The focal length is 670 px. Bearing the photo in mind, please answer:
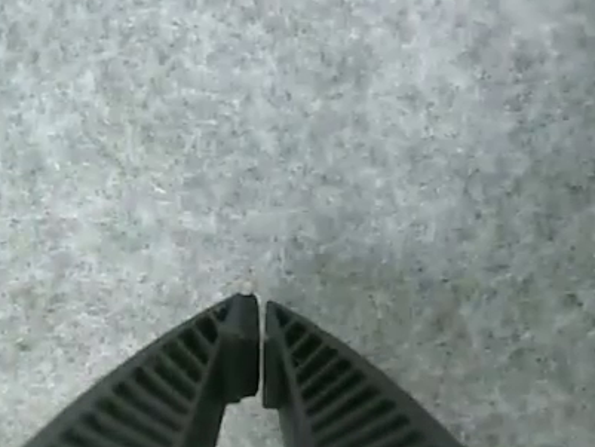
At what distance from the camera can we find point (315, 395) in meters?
0.105

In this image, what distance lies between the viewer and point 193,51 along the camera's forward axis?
0.466ft

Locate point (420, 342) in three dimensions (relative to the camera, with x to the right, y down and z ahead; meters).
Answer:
(0.025, 0.024, 0.135)

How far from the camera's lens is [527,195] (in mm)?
135

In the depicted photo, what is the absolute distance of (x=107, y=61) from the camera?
14.3 centimetres

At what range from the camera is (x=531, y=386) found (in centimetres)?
13.3

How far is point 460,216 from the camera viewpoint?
136 mm

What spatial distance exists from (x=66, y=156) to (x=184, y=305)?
4.0cm

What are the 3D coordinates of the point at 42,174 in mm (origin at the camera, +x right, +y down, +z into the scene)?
(-54, -10, 142)

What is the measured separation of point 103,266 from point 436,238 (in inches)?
2.73

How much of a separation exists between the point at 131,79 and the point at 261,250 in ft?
0.151

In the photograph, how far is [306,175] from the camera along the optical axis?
0.455 feet

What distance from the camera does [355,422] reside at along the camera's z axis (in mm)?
97

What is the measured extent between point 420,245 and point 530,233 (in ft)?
0.073

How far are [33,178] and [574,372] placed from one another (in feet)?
0.385

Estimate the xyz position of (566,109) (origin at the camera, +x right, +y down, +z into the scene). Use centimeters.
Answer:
(5.5, -2.3, 13.6)

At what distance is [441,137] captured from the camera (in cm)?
13.7
